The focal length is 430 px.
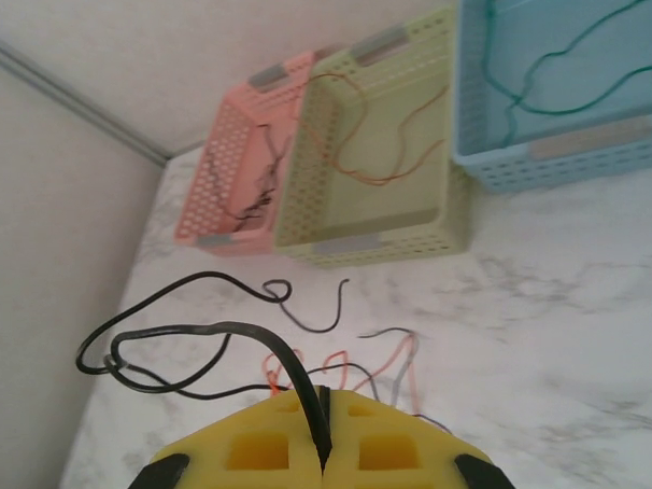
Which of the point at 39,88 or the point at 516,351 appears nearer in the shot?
the point at 516,351

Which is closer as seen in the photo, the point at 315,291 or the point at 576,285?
the point at 576,285

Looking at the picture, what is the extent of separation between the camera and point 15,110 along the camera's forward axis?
2.545ft

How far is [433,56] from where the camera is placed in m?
0.54

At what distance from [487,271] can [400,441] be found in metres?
0.37

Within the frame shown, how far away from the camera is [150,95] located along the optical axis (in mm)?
821

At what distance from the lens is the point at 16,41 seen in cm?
74.0

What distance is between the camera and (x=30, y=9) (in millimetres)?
665

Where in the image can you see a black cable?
(182, 332)

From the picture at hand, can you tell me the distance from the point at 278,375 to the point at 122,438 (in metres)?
0.32

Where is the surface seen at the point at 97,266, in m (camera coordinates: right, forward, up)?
(-0.466, 0.856, -0.045)

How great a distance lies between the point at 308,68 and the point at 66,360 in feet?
2.23

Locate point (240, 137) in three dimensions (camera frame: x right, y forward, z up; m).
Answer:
(-0.150, 0.745, 0.188)

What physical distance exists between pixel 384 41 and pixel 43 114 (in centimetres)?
68.3

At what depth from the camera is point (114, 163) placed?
3.016 ft

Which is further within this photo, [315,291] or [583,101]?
[315,291]

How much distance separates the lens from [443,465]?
61 mm

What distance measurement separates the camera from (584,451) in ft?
1.02
